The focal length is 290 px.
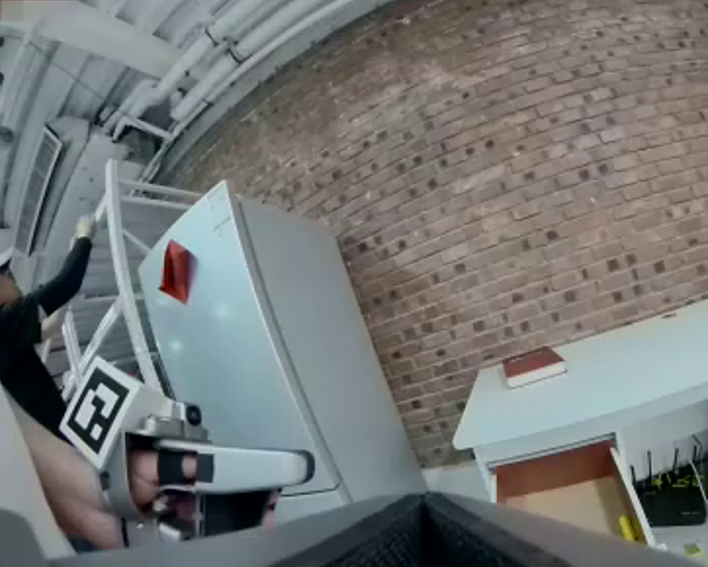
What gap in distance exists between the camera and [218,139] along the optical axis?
5.853ft

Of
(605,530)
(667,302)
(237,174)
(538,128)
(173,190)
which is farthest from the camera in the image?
(237,174)

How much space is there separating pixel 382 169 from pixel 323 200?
0.30m

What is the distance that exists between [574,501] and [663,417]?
0.59 metres

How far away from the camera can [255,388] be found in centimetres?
74.4

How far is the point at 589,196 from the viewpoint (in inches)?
34.47

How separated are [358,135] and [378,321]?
0.83 m

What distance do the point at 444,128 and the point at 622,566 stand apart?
1353 mm

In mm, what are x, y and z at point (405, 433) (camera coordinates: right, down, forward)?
(200, 626, 1122)

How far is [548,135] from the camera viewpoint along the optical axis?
3.124 ft

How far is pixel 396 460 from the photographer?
3.151 feet

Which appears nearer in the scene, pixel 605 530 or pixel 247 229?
pixel 605 530

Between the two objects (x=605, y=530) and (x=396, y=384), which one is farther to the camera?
(x=396, y=384)

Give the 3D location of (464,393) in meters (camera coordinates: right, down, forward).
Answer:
(0.438, 0.440, 1.071)

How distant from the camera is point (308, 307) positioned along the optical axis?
932 mm

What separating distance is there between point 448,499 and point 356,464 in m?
0.83

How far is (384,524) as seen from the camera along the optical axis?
0.220ft

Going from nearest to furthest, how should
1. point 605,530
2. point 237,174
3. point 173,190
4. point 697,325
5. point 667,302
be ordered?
1. point 605,530
2. point 697,325
3. point 667,302
4. point 173,190
5. point 237,174

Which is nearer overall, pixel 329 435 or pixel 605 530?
pixel 605 530

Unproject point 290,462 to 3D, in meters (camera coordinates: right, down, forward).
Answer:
(-0.049, 0.118, 0.181)

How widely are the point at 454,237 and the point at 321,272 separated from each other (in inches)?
20.40

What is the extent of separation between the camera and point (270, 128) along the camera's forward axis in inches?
62.16

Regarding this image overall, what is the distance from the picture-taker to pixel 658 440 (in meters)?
0.58
